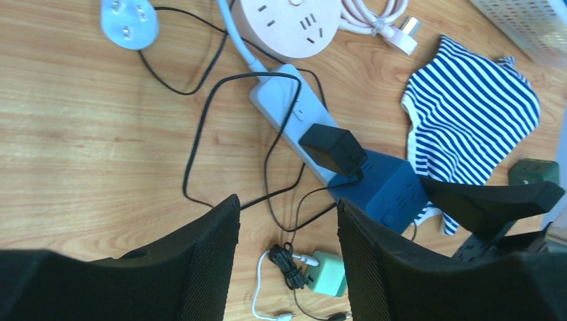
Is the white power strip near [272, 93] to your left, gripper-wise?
Yes
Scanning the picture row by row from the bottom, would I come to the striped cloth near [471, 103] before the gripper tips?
No
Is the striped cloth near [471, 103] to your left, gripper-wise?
No
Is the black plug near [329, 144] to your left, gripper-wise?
No
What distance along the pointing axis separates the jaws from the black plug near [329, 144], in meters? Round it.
0.07
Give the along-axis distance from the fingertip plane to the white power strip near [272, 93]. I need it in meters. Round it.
0.12
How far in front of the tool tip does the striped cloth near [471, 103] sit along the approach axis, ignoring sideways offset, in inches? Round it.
10
